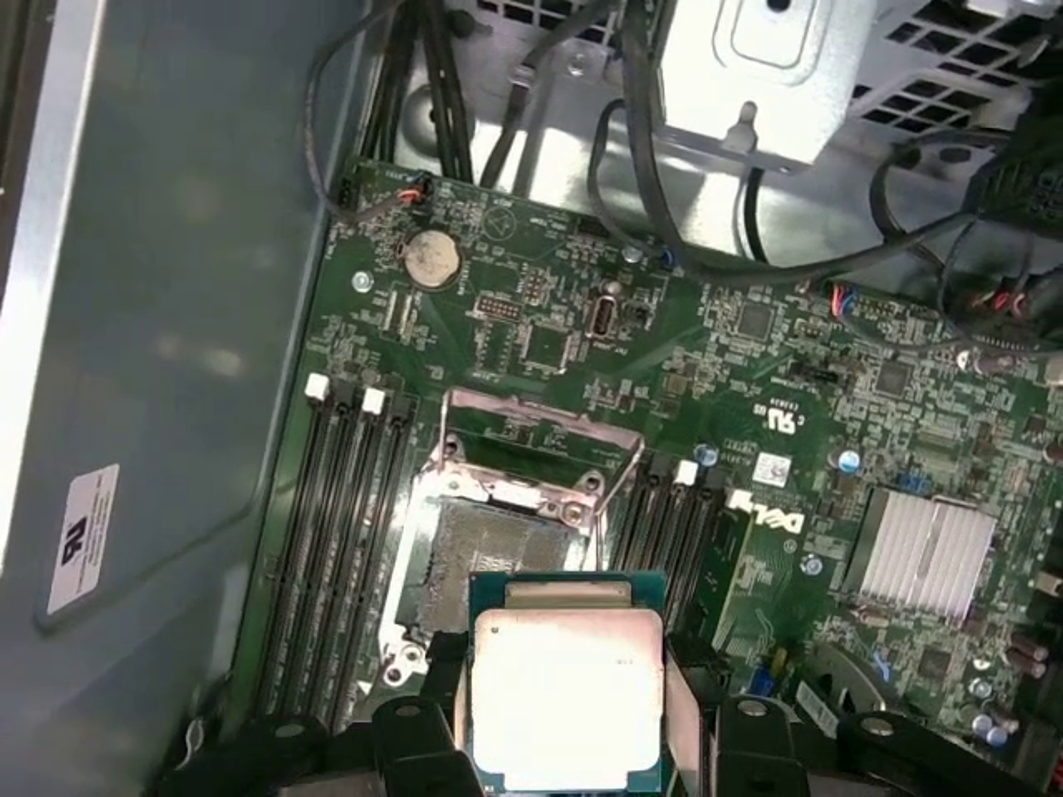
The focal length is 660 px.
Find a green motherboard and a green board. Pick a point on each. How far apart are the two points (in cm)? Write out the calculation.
Green motherboard: pixel (474, 291), depth ~ 24.9 cm
Green board: pixel (748, 374), depth ~ 25.4 cm
Difference across the image ~ 11.0 cm
Depth difference = 25.4 - 24.9 = 0.5 cm
Total distance = sqrt(difference across the image**2 + depth difference**2) = sqrt(11.0**2 + 0.5**2) = 11.0 cm
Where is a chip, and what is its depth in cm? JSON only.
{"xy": [754, 322], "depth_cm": 25.2}
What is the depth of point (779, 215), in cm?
26.0
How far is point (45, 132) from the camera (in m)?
0.096
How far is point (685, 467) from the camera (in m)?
0.238
